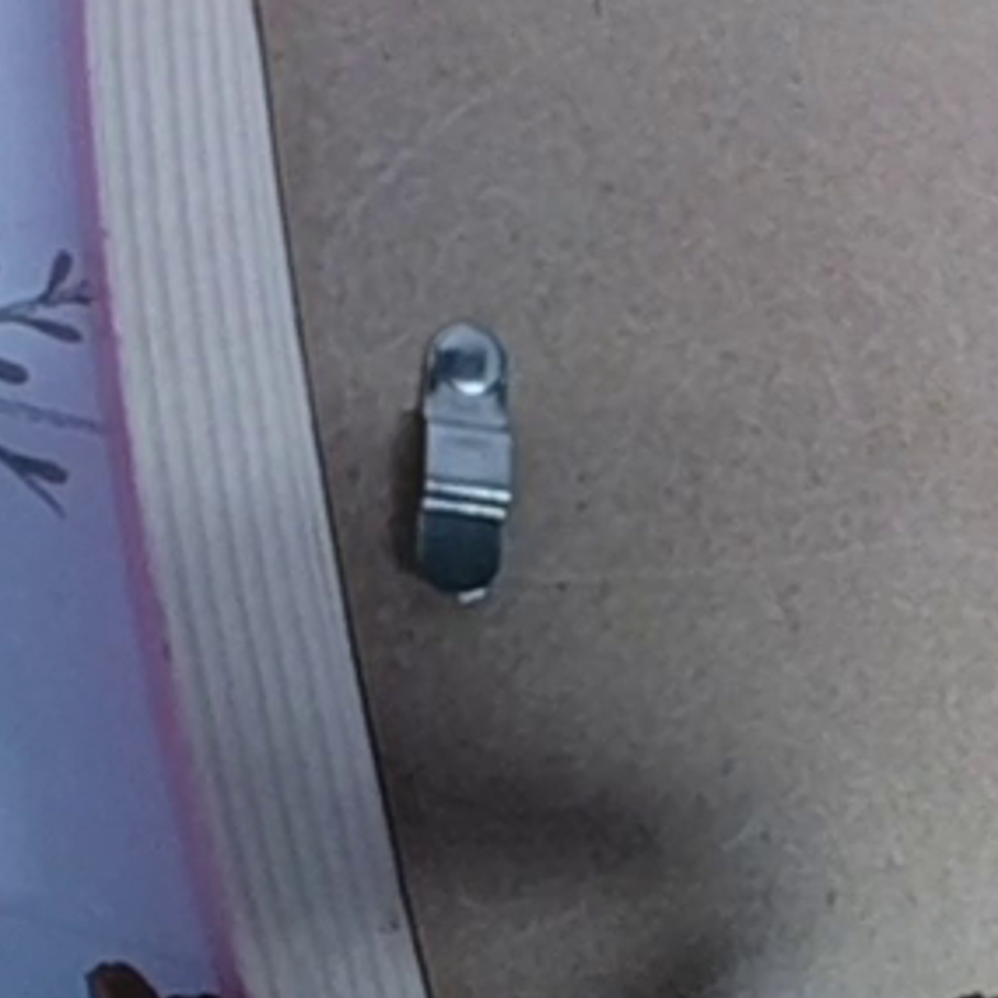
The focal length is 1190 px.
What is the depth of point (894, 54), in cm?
14.1
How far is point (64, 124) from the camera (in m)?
0.10
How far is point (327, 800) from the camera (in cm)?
9.5
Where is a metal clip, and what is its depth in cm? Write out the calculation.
Pixel: (463, 386)
Edge pixels: (458, 596), (473, 327)
Size in pixels = sqrt((473 - 458)^2 + (596 - 327)^2) = 269 px
True size: about 2.5 cm
Distance from the camera = focal length * true size / size in pixels = 1190 * 2.5 / 269 = 11.1 cm
